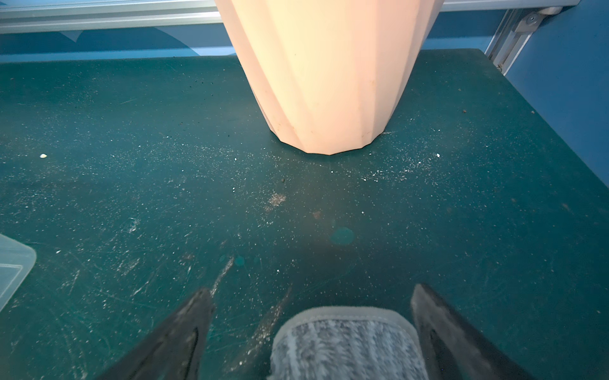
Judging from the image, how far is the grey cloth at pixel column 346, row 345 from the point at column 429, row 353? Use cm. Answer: 4.4cm
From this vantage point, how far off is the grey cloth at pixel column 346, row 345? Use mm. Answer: 114mm
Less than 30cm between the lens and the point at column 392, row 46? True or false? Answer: True
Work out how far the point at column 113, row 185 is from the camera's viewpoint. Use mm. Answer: 224mm
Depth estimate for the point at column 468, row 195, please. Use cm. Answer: 19.3cm
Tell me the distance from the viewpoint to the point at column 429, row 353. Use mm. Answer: 84mm
